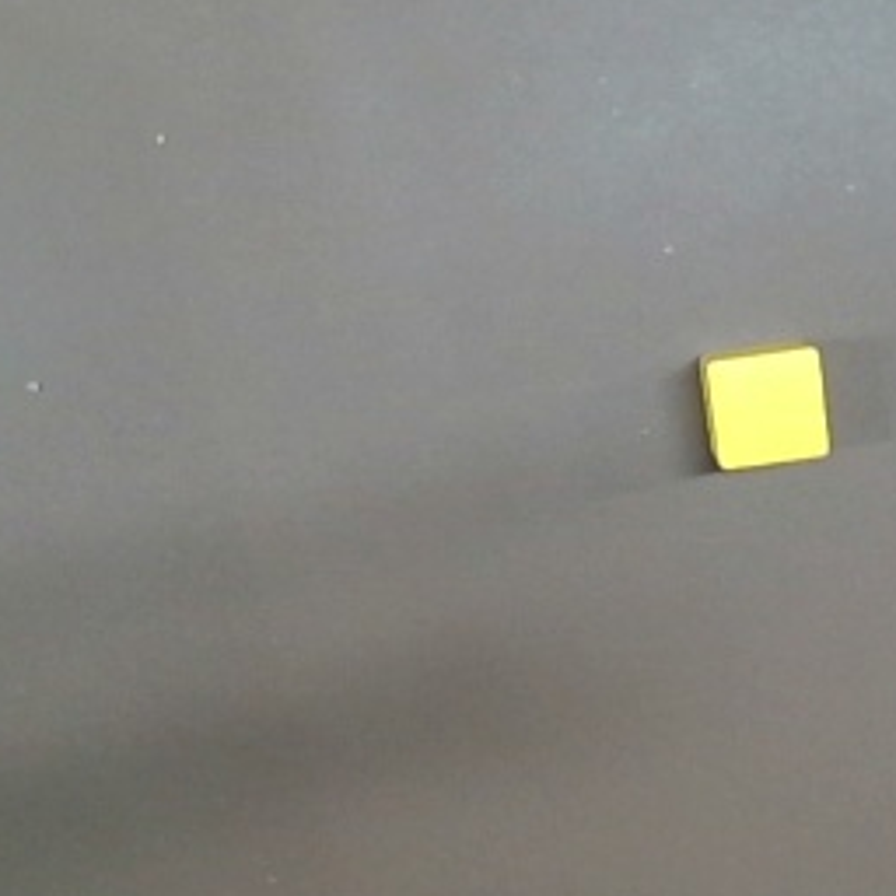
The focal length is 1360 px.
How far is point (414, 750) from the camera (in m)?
0.687
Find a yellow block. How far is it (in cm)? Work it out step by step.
Position in the image: (761, 393)
Opposite edges: (709, 413), (824, 399)
Size in the image = sqrt((824 - 709)**2 + (413 - 399)**2) = 116 px
True size ~ 5.2 cm
Depth = focal length * true size / size in the image = 1360 * 5.2 / 116 = 61.0 cm
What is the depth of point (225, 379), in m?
0.658
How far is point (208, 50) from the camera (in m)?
0.632
